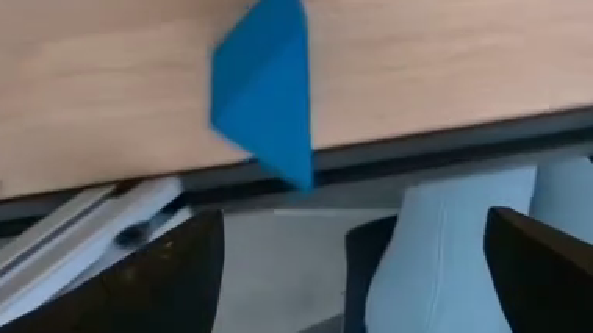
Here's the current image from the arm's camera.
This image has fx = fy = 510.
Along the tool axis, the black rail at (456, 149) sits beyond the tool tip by 0.047 m.
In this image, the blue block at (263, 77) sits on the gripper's left.
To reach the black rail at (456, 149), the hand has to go right.
